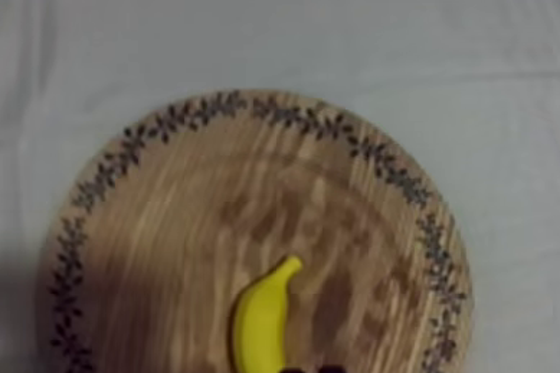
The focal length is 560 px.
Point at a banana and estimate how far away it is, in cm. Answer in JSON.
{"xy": [264, 300], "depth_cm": 41.9}
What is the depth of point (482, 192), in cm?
48.1
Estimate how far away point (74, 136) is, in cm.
43.6
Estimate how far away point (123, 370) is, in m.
0.396
